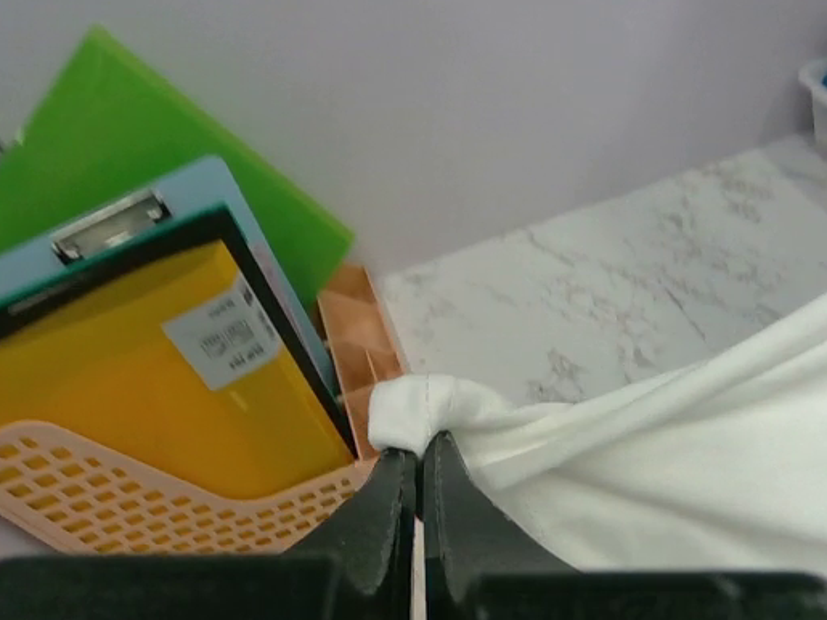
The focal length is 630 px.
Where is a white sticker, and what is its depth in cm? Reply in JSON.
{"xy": [224, 336], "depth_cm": 42.6}
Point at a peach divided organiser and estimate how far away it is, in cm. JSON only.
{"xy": [77, 493], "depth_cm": 47.6}
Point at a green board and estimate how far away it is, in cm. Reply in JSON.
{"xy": [109, 130], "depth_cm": 52.6}
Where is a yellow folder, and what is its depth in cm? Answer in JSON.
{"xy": [167, 365], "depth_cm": 42.5}
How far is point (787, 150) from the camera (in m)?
0.832
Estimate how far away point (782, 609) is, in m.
0.032
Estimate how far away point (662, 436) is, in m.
0.168
